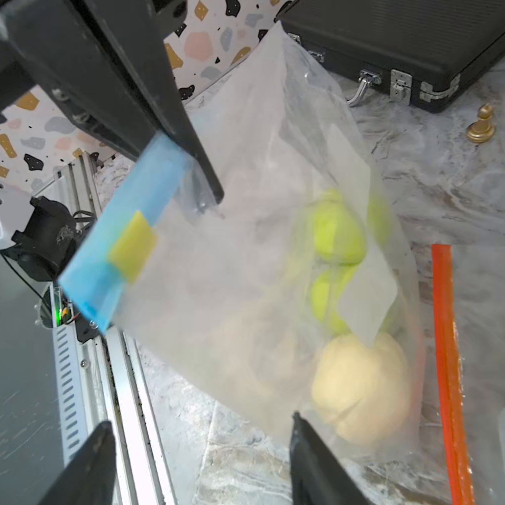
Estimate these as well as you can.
[request] In which lateral direction, left or right, does the gold pawn sit relative to the gripper? Return JSON.
[reply] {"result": "right"}
[request] vertical offset of the gold pawn from the tool axis in the end effector's frame? I need it in millimeters. A rough figure will do. Return JSON. Use signs: + is up.
[reply] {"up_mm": 35}
[request] what's the forward distance to the gold pawn from the fingertips along the gripper's pointing direction
I need it in millimeters. A rough figure will do. Return JSON.
[reply] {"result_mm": 319}
